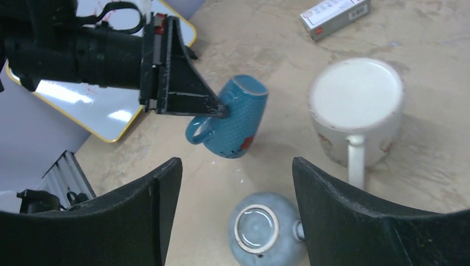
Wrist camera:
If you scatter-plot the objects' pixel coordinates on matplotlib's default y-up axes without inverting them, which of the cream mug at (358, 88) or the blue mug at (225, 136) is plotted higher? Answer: the blue mug
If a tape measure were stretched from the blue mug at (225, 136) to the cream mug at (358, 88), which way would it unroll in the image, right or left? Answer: right
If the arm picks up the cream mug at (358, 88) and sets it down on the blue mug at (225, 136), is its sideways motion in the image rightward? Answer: no
